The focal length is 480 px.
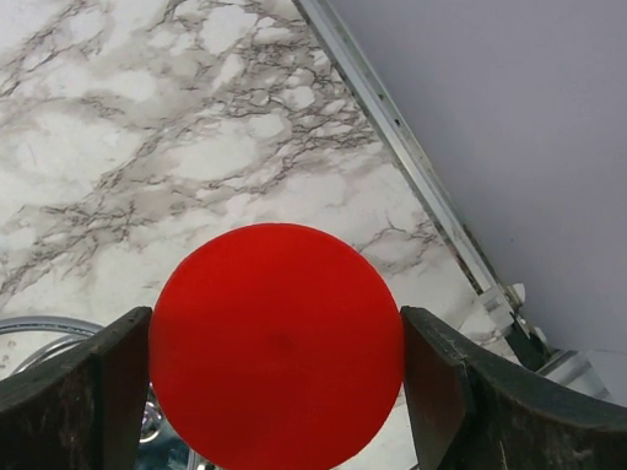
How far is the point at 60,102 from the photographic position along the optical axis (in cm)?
42.6

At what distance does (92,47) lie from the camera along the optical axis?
1.437ft

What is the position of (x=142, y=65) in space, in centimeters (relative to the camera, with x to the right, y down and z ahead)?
(-15.6, -15.4, 44.2)

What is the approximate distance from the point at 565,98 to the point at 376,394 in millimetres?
270

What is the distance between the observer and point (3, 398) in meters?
0.078

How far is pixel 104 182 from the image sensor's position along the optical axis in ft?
1.376

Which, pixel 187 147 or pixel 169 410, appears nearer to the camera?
pixel 169 410

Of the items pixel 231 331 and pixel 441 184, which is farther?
pixel 441 184

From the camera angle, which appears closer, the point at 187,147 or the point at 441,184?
the point at 187,147

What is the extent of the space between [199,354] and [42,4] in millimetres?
443

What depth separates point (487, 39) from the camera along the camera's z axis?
0.356 m

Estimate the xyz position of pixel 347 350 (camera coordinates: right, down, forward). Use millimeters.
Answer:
(10, 34, 139)

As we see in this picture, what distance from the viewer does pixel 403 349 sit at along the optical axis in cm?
14.1

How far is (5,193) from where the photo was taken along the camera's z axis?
0.406 m

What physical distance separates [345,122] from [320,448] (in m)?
0.366

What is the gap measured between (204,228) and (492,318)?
28.0 centimetres

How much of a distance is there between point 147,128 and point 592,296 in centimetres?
40.3

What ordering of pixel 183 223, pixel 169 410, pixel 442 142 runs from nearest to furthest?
1. pixel 169 410
2. pixel 183 223
3. pixel 442 142

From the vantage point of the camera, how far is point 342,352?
0.139 meters

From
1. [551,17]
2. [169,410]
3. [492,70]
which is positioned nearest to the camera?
[169,410]

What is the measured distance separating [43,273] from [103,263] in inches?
1.97

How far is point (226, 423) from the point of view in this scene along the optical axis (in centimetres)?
13.4

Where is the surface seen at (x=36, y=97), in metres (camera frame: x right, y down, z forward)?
(-0.246, -0.122, 0.423)
